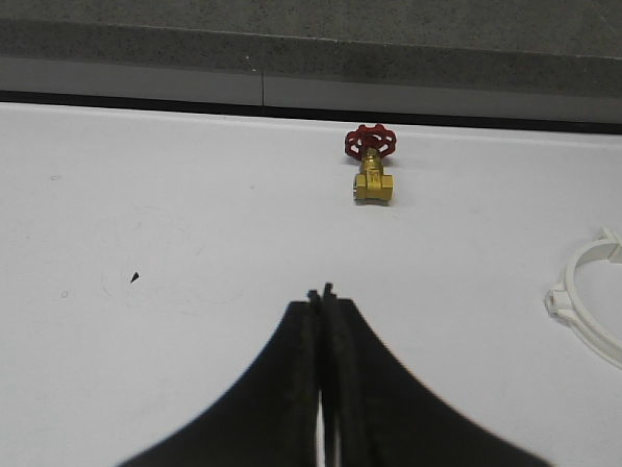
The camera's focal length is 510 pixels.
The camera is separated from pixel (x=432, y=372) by 368 millimetres.
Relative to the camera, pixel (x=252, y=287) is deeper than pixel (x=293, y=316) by 294 millimetres.
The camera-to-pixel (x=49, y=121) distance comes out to 539 millimetres.
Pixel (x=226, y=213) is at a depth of 464 millimetres.
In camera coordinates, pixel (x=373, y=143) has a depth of 497 millimetres.
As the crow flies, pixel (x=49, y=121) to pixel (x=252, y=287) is 305 millimetres.
